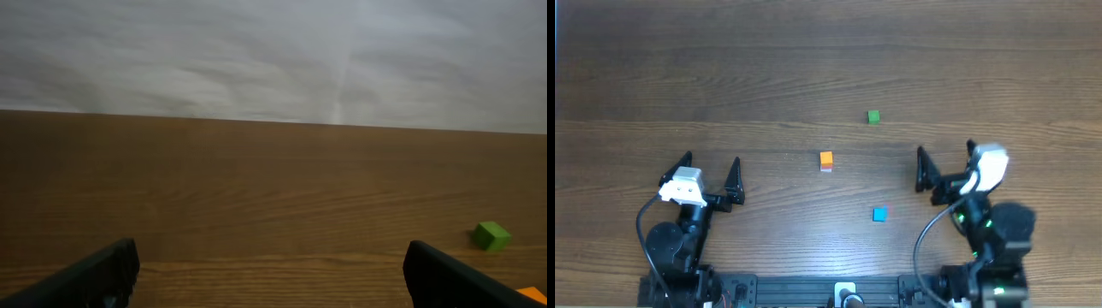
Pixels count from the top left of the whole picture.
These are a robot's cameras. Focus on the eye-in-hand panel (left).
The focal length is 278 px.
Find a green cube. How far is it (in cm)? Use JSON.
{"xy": [493, 235], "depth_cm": 34.7}
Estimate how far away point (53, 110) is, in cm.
58.5
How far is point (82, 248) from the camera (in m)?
0.299
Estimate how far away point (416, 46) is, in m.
0.606
